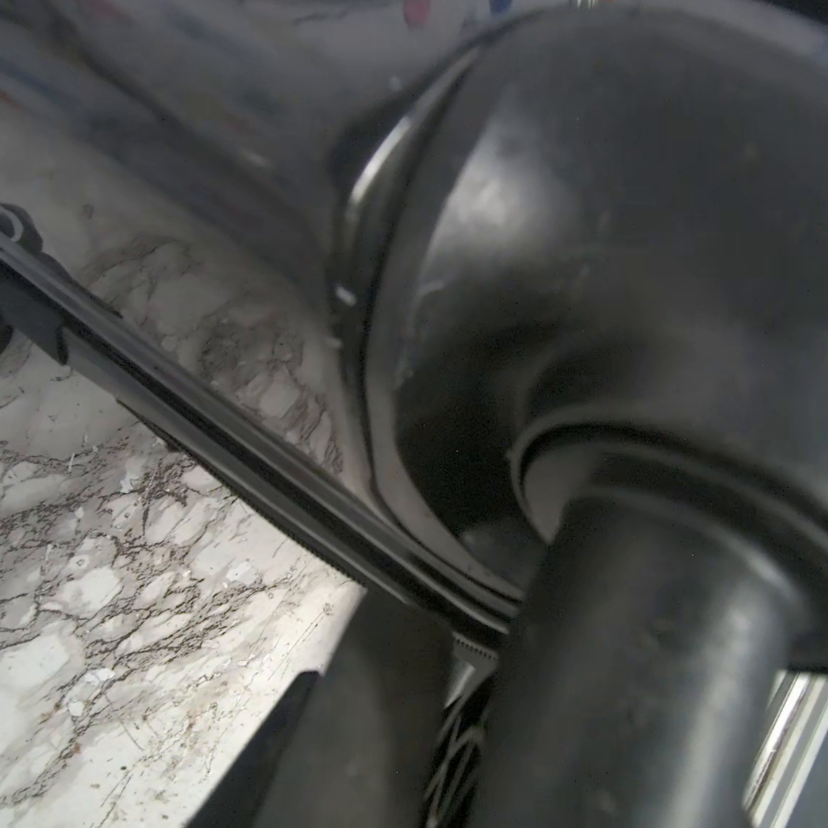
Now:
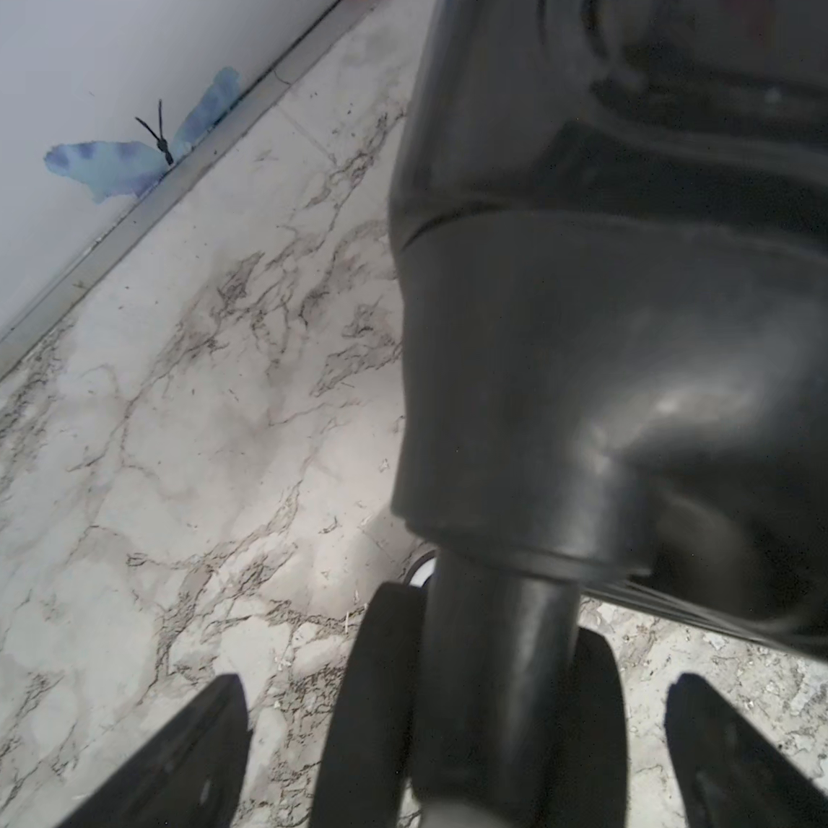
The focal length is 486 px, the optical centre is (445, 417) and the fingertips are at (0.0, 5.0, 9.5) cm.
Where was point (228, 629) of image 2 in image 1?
out of view
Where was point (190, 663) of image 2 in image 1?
out of view
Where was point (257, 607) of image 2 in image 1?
out of view
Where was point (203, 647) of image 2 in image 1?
out of view
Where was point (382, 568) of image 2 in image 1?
[115, 417]
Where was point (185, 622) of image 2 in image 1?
out of view
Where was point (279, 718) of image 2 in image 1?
out of view
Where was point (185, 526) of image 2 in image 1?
out of view
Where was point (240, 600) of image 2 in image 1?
out of view
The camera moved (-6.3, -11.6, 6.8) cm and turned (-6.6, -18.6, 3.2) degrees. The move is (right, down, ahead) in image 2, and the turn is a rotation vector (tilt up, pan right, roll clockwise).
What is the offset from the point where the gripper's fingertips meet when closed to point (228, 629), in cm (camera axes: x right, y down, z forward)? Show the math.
In image 1: out of view, so can't triangulate
Depth by eye ≈ 29.3 cm
Right of the camera ≈ -13.1 cm
Down from the camera ≈ 12.0 cm
Offset = (right, down, depth) - fingertips = (-13.1, 12.0, 29.3) - (0.0, 5.0, 9.5) = (-13.1, 7.0, 19.8) cm
Would closing now pinch that exact spot? no
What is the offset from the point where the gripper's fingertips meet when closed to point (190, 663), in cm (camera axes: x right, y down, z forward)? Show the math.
In image 1: out of view, so can't triangulate
Depth by eye ≈ 29.1 cm
Right of the camera ≈ -15.3 cm
Down from the camera ≈ 13.8 cm
Offset = (right, down, depth) - fingertips = (-15.3, 13.8, 29.1) - (0.0, 5.0, 9.5) = (-15.3, 8.8, 19.6) cm
Would closing now pinch that exact spot? no
